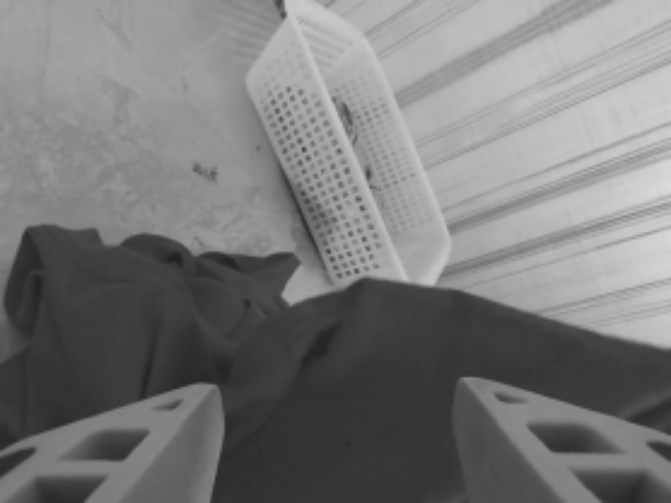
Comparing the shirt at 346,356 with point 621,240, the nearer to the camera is the shirt at 346,356.
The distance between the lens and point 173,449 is 6.9 cm.
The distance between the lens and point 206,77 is 42.4 cm.
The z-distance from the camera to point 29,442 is 6.7 cm.
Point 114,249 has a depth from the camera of 20.1 cm.
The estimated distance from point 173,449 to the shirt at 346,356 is 9.9 cm.
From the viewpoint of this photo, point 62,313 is 16.9 cm away.
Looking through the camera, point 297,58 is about 41.2 cm away.
